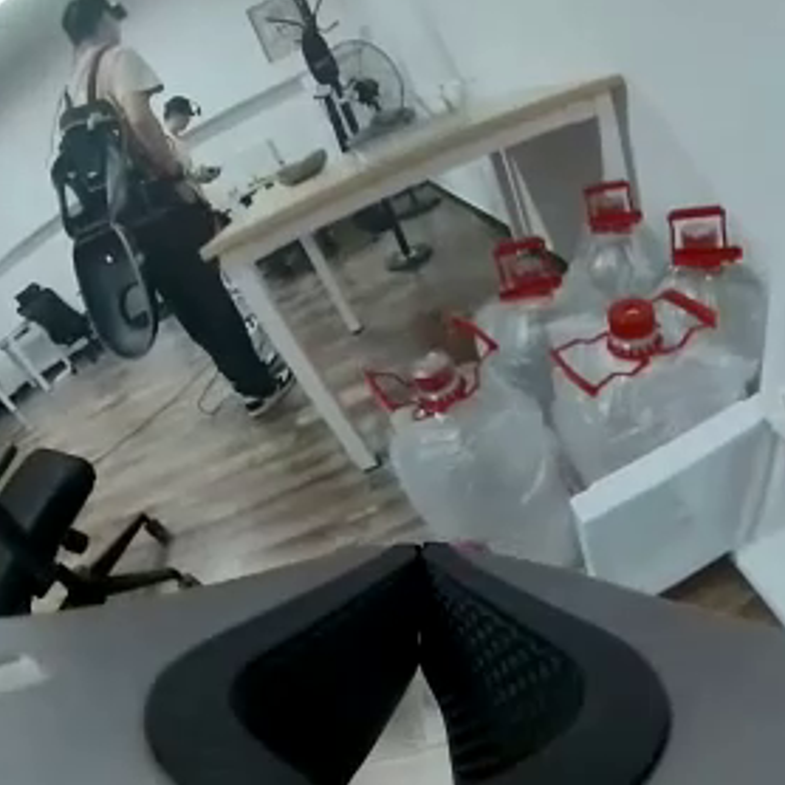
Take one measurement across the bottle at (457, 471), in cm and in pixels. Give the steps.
Physical size ~ 24.4 cm
Opposite edges: (403, 487), (555, 445)
Size in pixels = sqrt((555 - 403)**2 + (487 - 445)**2) = 158 px
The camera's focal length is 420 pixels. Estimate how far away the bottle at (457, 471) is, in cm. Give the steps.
Distance from the camera = focal length * physical size / size in pixels = 420 * 24.4 / 158 = 64.9 cm
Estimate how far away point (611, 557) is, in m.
0.510
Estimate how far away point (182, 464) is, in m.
1.645
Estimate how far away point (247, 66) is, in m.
3.446
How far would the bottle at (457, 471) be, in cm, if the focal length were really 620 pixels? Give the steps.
Distance from the camera = focal length * physical size / size in pixels = 620 * 24.4 / 158 = 95.7 cm
